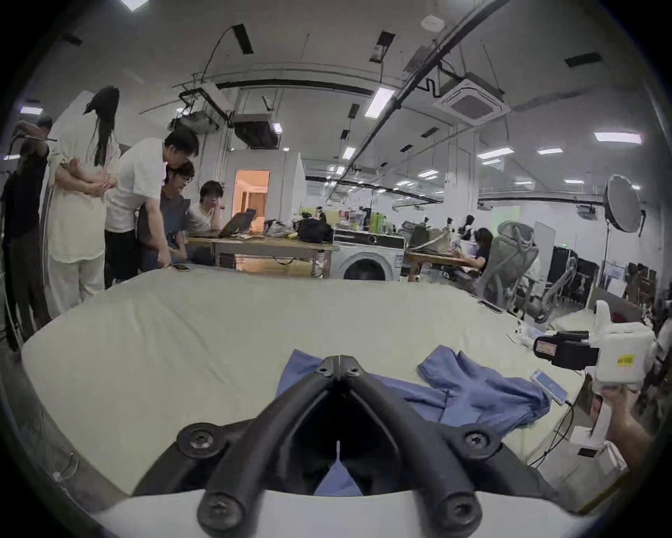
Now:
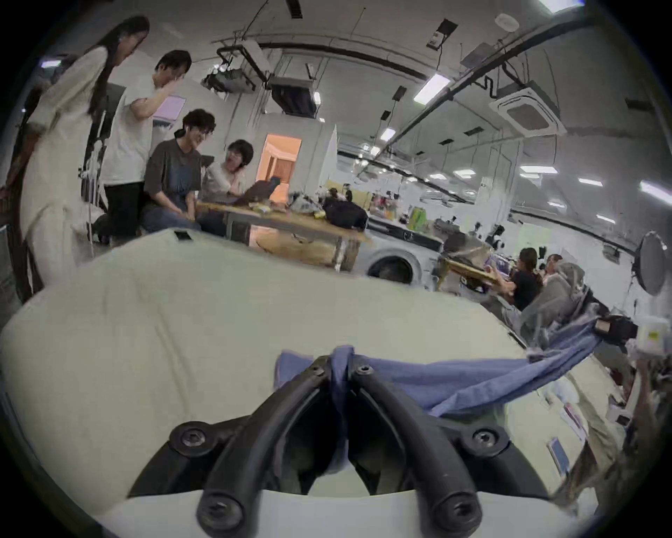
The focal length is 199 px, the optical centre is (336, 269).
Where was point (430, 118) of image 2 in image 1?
[385, 129]
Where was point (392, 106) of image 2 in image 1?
[348, 124]
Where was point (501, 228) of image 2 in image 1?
[470, 217]
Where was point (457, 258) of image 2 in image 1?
[421, 250]
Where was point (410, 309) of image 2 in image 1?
[378, 295]
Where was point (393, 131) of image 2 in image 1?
[353, 149]
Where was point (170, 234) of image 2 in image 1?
[169, 267]
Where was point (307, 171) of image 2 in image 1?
[279, 200]
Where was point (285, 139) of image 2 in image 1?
[254, 173]
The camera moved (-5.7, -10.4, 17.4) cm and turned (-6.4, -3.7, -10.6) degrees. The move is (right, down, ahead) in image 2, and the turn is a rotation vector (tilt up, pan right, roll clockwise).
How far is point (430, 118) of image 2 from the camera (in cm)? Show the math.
Match in image 1: (385, 129)
Lens distortion: too large to triangulate
Depth: about 545.4 cm
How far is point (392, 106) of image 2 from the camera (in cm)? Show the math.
Match in image 1: (348, 124)
Lens distortion: too large to triangulate
Depth: about 553.2 cm
